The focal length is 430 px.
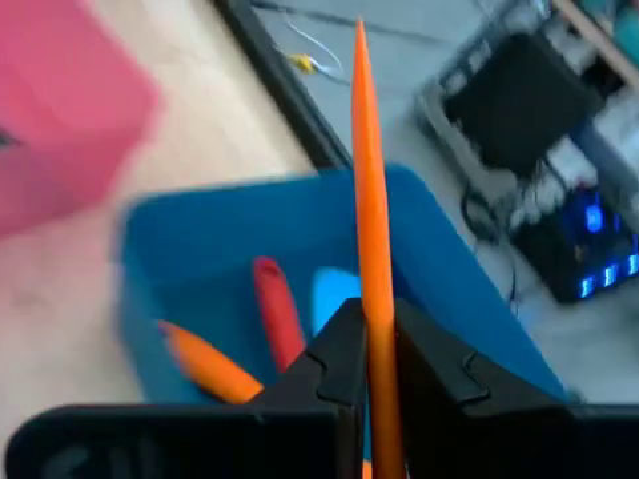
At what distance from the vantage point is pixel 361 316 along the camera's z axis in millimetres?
92

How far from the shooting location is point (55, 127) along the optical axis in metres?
0.234

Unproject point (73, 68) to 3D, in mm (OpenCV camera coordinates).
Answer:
(-124, -86, 220)

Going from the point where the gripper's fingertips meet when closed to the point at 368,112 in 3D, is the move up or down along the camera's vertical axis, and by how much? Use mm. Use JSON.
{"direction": "up", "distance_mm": 51}

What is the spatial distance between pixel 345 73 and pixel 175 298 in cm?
231.3

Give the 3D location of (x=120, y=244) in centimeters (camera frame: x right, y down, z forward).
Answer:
(-7.7, 0.2, 16.8)

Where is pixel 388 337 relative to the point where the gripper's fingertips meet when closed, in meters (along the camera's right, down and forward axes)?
(0.001, 0.001, -0.021)

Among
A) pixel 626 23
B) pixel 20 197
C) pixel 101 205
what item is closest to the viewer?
pixel 20 197

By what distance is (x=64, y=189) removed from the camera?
19.3 centimetres

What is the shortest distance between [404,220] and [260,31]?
21.3 centimetres

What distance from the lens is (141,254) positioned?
0.190 metres

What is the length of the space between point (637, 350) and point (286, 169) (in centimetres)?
283.2

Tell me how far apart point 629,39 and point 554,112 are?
37.5 cm

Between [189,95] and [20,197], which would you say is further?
[189,95]

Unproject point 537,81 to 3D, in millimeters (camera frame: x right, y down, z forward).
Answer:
(990, -717, 1926)

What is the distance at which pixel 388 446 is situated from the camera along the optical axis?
7.7 cm

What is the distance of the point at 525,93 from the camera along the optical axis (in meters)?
1.977

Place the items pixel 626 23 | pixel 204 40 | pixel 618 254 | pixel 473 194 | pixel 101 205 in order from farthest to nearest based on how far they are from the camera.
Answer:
1. pixel 473 194
2. pixel 618 254
3. pixel 626 23
4. pixel 204 40
5. pixel 101 205

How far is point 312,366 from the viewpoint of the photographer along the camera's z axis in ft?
0.226

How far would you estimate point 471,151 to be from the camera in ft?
7.491

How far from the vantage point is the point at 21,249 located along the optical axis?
0.196 m

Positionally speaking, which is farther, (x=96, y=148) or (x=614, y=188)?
(x=614, y=188)

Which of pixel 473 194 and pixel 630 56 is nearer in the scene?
pixel 630 56

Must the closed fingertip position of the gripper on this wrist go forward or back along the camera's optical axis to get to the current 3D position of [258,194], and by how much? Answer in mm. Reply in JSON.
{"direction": "forward", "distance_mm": 102}

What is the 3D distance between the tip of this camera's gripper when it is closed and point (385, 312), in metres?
0.017

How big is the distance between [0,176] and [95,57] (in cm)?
8.0

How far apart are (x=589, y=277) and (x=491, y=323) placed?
221.0 centimetres
